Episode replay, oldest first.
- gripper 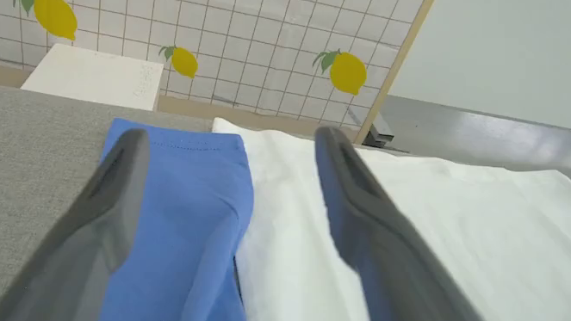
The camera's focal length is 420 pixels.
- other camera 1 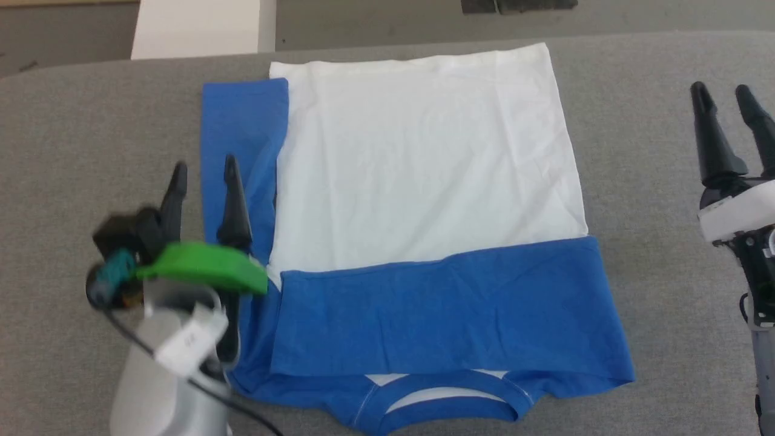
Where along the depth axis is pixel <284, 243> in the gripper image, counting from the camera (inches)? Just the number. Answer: 10.3
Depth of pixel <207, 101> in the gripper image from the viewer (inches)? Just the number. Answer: 34.3
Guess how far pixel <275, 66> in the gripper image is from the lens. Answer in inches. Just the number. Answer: 32.9
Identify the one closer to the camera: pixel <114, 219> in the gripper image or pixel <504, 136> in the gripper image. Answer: pixel <114, 219> in the gripper image
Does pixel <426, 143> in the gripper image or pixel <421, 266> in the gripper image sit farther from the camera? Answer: pixel <426, 143> in the gripper image
